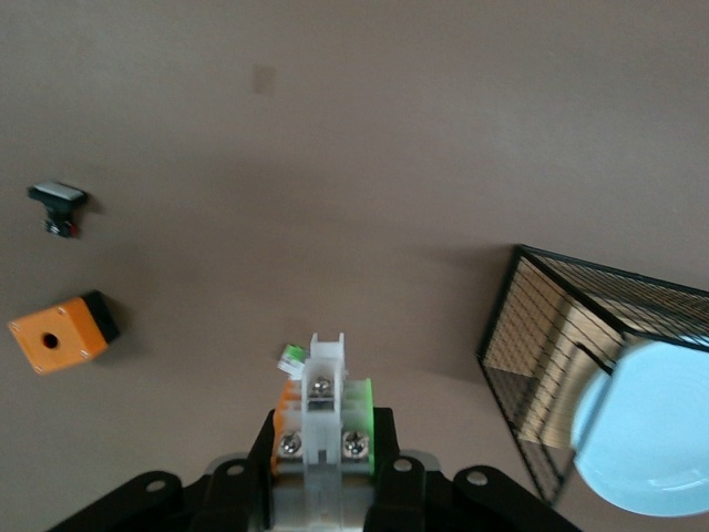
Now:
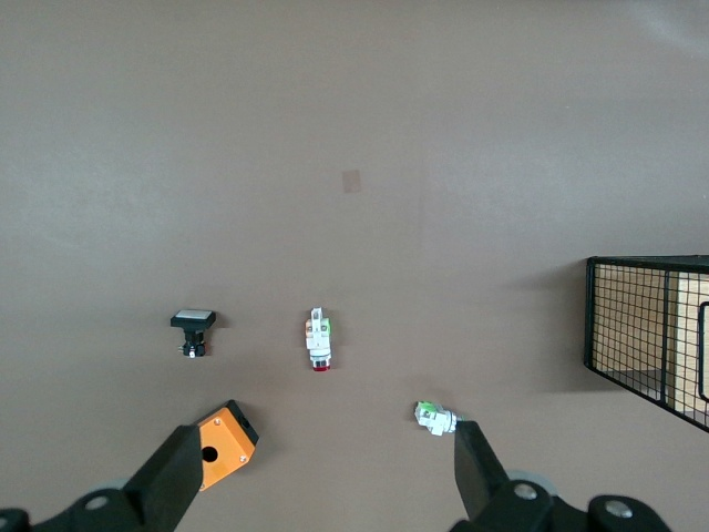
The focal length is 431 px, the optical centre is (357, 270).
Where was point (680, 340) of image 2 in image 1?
[546, 373]
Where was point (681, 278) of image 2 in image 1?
[573, 306]
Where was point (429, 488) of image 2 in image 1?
hidden
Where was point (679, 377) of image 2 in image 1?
[532, 409]
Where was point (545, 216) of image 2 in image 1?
[482, 184]
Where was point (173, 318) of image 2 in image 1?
[32, 189]
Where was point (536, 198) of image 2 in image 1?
[478, 160]
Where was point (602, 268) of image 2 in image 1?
[524, 263]
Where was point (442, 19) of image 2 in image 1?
out of view
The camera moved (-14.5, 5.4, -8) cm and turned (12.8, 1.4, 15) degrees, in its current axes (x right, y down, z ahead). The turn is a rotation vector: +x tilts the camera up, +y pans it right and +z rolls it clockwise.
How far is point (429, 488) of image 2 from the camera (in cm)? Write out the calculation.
Same point in image 1: hidden, so can't triangulate
Depth ≈ 61.8 cm
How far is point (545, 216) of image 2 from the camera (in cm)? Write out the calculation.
Same point in image 1: (482, 184)
Lens distortion: small
Corrected for the turn = (482, 184) rotated by (-12.8, -1.4, -15) degrees = (454, 254)
Parallax in x = 454 − 545 = -91 px
Pixels from centre = 454 − 357 = 97 px
Depth = (focal length × move right − pixels from centre × move ahead) ÷ parallax = (431 × (-14.5) − 97 × (-8)) ÷ (-91) = (-6249.5 − (-776)) ÷ (-91) = -5473.5 ÷ (-91) = 60.1 cm
